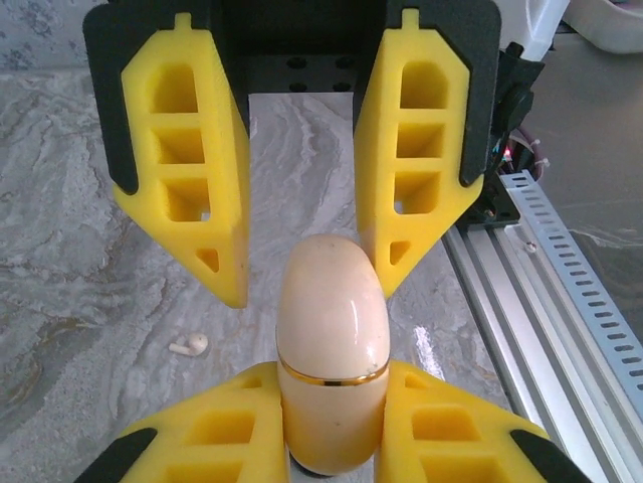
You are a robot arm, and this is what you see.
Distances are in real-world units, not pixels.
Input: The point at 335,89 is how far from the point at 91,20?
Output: 79mm.
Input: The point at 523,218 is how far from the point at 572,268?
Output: 69mm.
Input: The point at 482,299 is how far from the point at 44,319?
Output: 385mm.
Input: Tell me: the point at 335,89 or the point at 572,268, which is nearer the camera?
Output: The point at 335,89.
